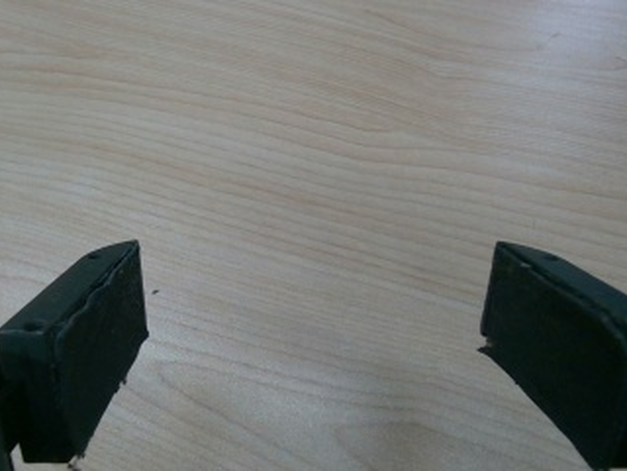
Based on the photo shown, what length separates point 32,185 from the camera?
16.1 cm

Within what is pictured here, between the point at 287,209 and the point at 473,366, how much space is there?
8.3 cm

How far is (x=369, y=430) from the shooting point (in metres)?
0.123

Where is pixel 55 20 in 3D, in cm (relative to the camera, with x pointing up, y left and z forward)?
(12.1, 14.4, 22.4)

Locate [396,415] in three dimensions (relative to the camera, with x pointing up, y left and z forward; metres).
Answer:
(-0.052, -0.024, 0.126)

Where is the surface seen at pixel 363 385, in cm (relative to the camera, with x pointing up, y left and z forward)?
(-4.5, -1.5, 13.0)

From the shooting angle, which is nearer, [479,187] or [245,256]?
[245,256]

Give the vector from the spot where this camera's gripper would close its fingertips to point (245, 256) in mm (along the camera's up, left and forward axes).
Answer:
(1, 23, 39)

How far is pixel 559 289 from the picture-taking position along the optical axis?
78 mm

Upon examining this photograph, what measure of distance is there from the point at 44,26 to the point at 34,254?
152 mm

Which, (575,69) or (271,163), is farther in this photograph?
(575,69)

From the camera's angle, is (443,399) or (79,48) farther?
(79,48)

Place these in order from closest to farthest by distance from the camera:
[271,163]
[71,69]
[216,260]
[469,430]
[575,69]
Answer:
[469,430], [216,260], [271,163], [71,69], [575,69]

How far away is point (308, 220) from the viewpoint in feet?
0.531

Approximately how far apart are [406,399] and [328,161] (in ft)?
0.316

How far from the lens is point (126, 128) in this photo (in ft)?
0.598

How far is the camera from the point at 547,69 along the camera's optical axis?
0.224m

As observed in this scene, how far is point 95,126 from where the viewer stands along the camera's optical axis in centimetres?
18.1

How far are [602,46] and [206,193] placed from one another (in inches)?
8.81

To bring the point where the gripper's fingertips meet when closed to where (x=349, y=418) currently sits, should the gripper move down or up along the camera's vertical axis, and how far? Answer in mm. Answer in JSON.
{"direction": "down", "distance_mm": 45}

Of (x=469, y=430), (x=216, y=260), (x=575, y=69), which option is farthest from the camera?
(x=575, y=69)

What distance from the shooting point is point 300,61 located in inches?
8.50

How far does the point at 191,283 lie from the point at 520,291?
100mm

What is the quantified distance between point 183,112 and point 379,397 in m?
0.144

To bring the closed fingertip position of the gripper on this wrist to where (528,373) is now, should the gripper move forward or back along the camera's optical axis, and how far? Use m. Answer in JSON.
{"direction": "back", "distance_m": 0.025}

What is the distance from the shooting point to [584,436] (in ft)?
0.243

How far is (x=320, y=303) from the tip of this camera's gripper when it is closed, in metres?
0.034
